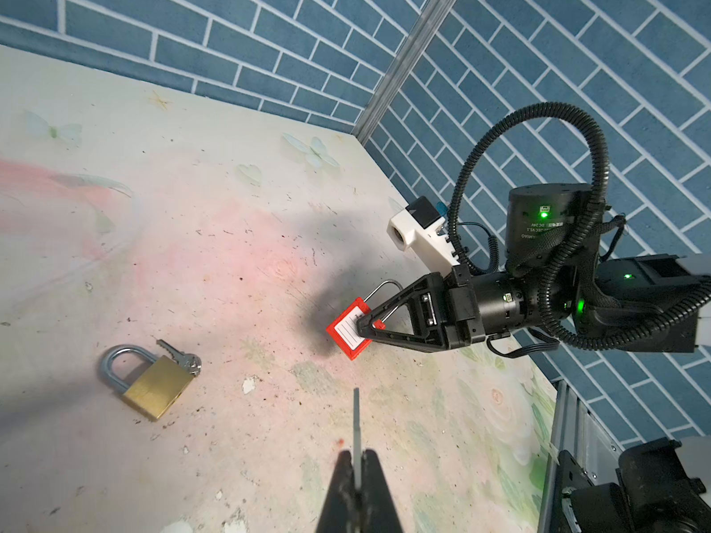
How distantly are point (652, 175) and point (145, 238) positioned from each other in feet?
2.409

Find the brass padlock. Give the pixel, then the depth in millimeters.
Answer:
[150, 385], 199 millimeters

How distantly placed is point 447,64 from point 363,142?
24.8 centimetres

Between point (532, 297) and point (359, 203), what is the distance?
14.04 inches

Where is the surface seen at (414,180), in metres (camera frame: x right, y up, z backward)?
(0.148, 0.197, -0.767)

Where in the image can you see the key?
(356, 422)

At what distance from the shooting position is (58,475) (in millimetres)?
156

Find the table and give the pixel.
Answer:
(216,240)

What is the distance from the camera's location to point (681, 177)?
0.492 meters

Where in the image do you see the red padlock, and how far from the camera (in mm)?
[347, 332], 282 mm

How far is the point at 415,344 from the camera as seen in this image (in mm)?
265

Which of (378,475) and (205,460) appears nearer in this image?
(378,475)

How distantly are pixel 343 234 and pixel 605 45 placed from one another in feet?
1.737

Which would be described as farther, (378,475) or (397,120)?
(397,120)

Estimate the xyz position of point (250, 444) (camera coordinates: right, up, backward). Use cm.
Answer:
(-8.0, -12.7, -21.9)

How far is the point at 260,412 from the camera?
0.777ft

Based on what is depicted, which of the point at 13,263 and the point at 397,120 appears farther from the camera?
the point at 397,120

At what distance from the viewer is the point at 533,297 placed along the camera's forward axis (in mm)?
273

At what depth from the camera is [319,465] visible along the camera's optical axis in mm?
237

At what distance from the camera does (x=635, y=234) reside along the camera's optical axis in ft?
1.746

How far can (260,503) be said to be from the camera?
0.652 feet
